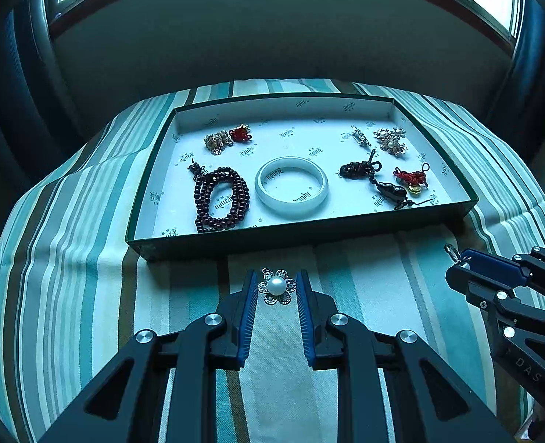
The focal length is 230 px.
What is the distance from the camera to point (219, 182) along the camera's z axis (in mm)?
220

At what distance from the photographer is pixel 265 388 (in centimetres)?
11.9

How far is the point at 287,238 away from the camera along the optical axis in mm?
165

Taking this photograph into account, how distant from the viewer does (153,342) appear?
0.200 ft

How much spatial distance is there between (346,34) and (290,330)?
29.07 inches

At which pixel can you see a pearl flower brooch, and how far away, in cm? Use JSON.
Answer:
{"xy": [276, 286], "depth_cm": 11.9}

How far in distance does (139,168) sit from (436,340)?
36.1 cm

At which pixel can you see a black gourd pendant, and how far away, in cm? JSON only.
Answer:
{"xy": [382, 184], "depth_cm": 20.4}

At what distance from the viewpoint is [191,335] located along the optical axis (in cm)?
6.7

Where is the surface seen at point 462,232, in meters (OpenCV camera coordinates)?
(0.204, 0.011, 0.179)

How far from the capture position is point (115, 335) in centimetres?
13.4

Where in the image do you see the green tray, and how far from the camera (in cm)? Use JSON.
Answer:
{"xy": [296, 236], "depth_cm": 16.4}

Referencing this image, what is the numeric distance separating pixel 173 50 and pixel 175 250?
0.653 m

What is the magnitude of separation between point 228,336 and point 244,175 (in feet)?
0.582

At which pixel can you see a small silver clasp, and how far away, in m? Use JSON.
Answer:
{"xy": [361, 138], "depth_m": 0.253}

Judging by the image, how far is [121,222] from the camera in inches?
7.82

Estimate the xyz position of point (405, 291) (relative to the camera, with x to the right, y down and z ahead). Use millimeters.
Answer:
(107, 57, 153)

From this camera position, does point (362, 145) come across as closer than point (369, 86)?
Yes

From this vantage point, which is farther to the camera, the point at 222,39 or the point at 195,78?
the point at 195,78

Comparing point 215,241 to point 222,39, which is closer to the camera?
point 215,241

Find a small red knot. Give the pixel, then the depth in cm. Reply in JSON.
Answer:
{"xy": [240, 134], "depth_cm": 25.7}

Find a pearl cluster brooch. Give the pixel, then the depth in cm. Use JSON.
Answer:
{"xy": [390, 141], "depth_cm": 24.5}

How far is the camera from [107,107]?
565 mm
